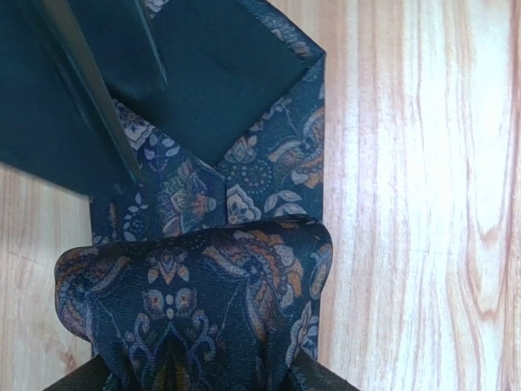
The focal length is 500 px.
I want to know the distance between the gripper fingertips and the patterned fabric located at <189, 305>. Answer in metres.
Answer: The separation between the fingertips and the patterned fabric located at <189, 305> measures 0.044 m.
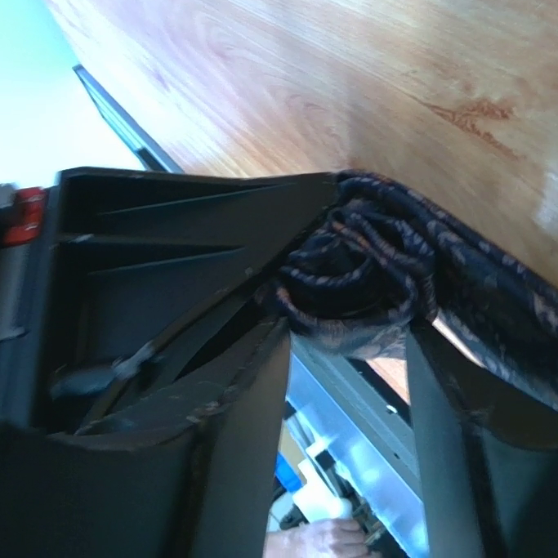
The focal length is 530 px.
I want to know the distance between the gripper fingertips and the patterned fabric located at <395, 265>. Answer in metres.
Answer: The separation between the fingertips and the patterned fabric located at <395, 265> measures 0.023 m.
